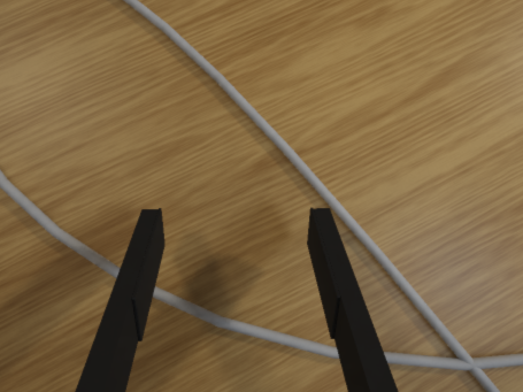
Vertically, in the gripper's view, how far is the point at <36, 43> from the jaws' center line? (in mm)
54 mm up.
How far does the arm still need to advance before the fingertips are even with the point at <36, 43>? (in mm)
61 mm.
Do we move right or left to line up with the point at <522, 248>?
Right.
